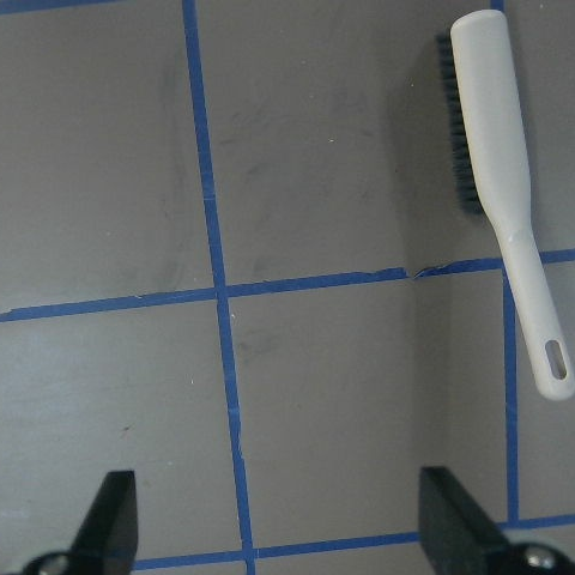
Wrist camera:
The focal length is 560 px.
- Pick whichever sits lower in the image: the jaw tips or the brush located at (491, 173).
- the jaw tips
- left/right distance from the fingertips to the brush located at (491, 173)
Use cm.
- right: 16.6 centimeters
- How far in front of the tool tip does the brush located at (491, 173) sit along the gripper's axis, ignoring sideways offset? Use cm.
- 24.4 centimeters
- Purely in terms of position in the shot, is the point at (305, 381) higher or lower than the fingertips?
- higher
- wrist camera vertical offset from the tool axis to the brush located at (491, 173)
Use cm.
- up: 11.5 centimeters
